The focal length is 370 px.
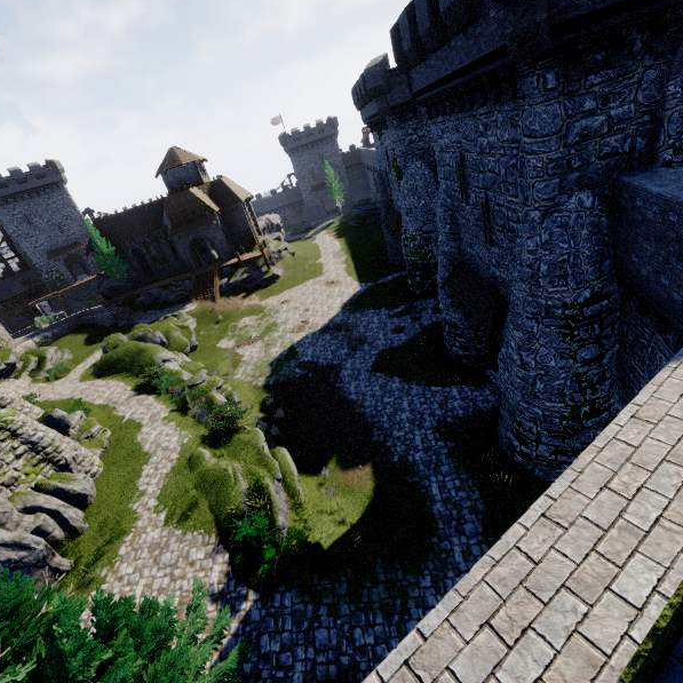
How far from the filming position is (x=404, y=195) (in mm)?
28837

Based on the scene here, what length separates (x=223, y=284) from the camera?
4226 cm

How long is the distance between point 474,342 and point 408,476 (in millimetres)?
8716

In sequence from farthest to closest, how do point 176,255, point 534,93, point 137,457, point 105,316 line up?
point 176,255 → point 105,316 → point 137,457 → point 534,93

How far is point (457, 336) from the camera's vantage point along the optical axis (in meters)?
21.6

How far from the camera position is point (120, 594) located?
509 inches

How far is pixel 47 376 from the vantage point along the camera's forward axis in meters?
31.0

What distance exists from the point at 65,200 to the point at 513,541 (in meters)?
73.5

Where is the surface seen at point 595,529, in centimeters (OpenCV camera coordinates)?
(197, 145, 291)

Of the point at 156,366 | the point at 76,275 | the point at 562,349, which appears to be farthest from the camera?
the point at 76,275

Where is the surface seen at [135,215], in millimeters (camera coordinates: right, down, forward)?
(-26652, -16332, 46501)

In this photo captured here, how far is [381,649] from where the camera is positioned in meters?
11.2

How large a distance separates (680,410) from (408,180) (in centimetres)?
2779

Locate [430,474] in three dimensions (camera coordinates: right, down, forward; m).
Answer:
(3.90, 5.79, 16.24)

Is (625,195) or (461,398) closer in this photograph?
(625,195)

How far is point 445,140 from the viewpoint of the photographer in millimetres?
16358

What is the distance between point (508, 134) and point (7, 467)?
899 inches

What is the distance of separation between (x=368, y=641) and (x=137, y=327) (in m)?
34.0

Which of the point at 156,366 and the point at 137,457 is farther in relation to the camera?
the point at 156,366

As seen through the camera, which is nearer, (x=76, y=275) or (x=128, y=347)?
(x=128, y=347)

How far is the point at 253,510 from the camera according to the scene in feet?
47.0

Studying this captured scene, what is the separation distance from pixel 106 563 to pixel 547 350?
17.8 meters

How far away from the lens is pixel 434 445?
57.3ft
